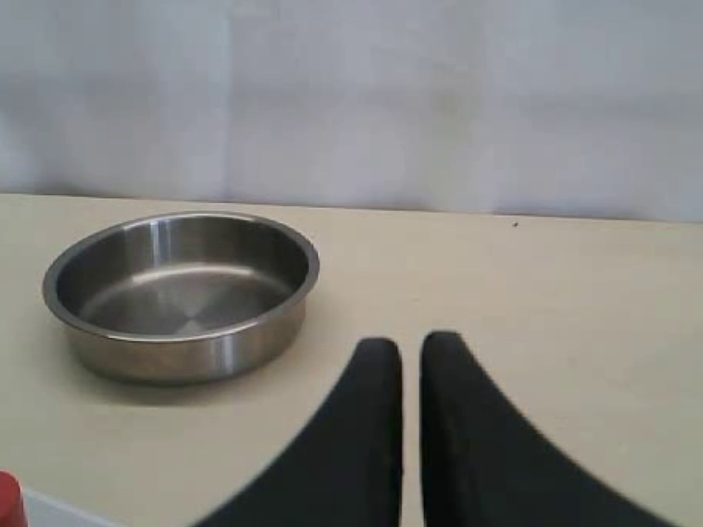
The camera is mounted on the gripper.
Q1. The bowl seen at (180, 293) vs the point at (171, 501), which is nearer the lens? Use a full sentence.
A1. Of the two, the bowl seen at (180, 293) and the point at (171, 501), the one nearest the camera is the point at (171, 501).

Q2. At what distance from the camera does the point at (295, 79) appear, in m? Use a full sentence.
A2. Measured from the camera, the point at (295, 79) is 0.677 m away.

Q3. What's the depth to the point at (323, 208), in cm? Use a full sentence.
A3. Along the camera's viewing axis, the point at (323, 208) is 72.9 cm out.

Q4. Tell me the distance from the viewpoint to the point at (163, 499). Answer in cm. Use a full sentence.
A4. The point at (163, 499) appears at a camera distance of 40.1 cm.

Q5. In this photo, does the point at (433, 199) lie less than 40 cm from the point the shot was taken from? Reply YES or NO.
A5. NO

